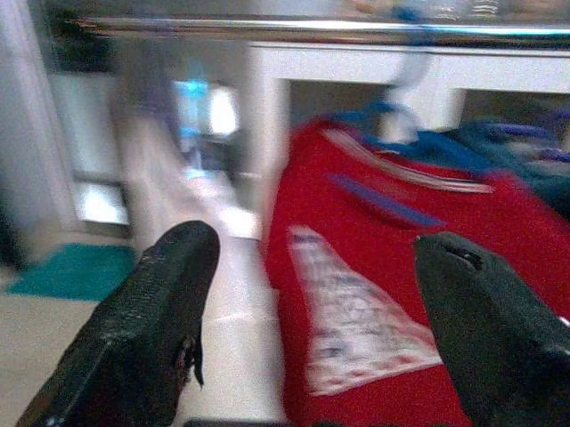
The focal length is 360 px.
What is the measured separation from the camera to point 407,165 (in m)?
0.316

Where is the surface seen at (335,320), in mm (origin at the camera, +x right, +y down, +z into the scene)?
(49, 113, 378)

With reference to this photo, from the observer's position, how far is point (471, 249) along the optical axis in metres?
0.083

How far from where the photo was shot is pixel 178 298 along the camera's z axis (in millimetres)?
71

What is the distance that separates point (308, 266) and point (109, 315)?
1.163ft

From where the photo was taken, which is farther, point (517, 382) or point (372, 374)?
point (372, 374)

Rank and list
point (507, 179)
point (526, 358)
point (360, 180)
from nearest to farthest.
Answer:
point (526, 358) < point (507, 179) < point (360, 180)

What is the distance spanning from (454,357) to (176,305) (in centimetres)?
6.2

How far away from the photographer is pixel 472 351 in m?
0.074

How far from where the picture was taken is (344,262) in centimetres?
37.7

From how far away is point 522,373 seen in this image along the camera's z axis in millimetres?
60

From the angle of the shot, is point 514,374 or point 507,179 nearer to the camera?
point 514,374

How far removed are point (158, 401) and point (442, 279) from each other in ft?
0.218

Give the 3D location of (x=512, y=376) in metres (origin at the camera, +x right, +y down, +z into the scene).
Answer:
(0.039, 0.028, 0.062)

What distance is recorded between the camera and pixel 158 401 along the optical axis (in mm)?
66

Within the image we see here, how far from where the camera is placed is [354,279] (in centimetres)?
36.6

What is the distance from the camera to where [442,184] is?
294mm

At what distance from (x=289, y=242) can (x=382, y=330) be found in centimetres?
15.0

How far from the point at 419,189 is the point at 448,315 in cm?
24.1

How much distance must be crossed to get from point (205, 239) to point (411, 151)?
0.263 metres

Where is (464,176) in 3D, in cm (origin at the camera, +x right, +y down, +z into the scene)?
(13.7, -2.8, 28.2)

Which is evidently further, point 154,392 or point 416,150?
point 416,150

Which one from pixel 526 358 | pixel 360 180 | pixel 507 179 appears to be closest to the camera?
pixel 526 358
